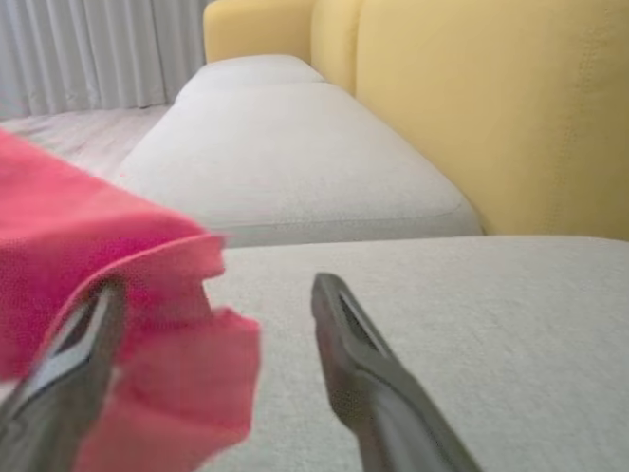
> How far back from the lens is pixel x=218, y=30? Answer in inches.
That's 104.4 inches.
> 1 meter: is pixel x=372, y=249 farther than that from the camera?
no
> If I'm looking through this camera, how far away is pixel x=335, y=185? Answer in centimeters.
Depth: 65.1 centimeters.
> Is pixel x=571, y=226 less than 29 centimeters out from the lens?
no
